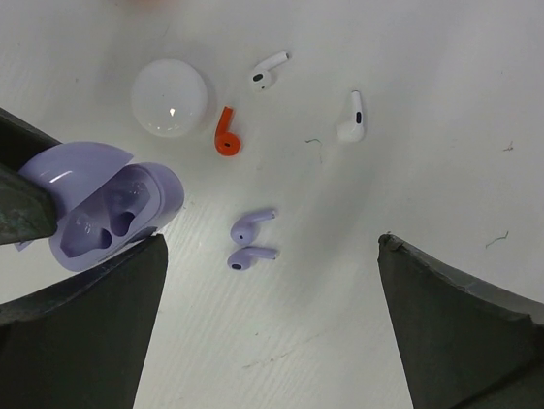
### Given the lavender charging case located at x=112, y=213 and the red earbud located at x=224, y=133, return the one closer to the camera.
The lavender charging case

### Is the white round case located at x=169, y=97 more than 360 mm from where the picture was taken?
No

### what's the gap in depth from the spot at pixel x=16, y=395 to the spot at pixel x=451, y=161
About 175 mm

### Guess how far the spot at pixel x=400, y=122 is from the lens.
About 242 mm

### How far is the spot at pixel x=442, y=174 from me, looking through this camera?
About 242 mm

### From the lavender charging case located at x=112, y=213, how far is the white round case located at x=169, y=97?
About 126 mm

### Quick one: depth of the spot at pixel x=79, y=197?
About 107 mm

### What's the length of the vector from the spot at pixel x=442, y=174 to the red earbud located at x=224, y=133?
About 144 mm

